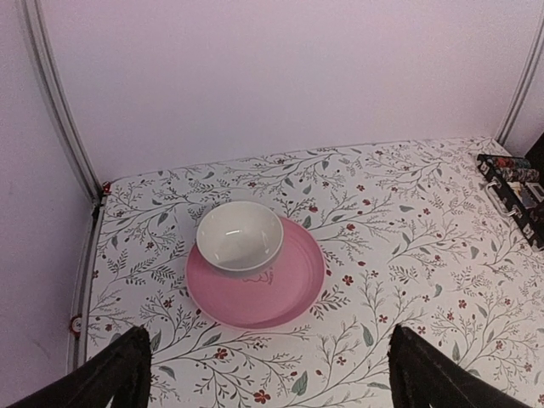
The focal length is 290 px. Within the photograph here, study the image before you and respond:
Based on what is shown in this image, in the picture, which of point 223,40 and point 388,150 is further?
point 388,150

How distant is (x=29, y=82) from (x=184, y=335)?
0.455m

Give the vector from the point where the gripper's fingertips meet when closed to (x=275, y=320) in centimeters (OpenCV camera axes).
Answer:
(0.9, 10.6, 26.7)

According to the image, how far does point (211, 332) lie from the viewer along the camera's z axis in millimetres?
349

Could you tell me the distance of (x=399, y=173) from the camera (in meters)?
0.589

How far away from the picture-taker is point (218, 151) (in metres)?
0.584

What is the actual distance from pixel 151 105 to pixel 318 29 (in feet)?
1.078

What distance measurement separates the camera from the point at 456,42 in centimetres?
50.0

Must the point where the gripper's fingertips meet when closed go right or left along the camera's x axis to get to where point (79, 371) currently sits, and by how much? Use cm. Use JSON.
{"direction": "left", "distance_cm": 5.3}

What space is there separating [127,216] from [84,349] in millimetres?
252

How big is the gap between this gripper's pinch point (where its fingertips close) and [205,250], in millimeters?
294

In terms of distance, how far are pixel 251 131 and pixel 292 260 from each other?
280 millimetres

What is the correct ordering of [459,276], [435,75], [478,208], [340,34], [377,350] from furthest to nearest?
1. [435,75]
2. [478,208]
3. [340,34]
4. [459,276]
5. [377,350]

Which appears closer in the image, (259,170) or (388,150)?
(259,170)

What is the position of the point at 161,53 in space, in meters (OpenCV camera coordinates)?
(-0.178, -0.243, 0.418)

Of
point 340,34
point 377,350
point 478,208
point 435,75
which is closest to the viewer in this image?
point 377,350

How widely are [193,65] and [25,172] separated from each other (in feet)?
1.061

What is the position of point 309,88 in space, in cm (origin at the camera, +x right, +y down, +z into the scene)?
(7.9, -21.6, 53.1)

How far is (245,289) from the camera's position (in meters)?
0.393

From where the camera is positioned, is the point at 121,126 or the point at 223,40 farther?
the point at 121,126

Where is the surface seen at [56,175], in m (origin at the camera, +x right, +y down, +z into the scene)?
(-0.377, -0.044, 0.419)

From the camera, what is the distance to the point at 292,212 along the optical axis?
0.505 m

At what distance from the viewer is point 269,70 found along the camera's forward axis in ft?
1.596

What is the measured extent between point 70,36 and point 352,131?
59.5cm

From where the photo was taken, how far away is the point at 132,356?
7.8 cm

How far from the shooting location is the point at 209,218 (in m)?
0.406

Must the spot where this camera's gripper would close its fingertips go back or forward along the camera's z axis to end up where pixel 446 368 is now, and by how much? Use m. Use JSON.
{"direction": "back", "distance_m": 0.033}
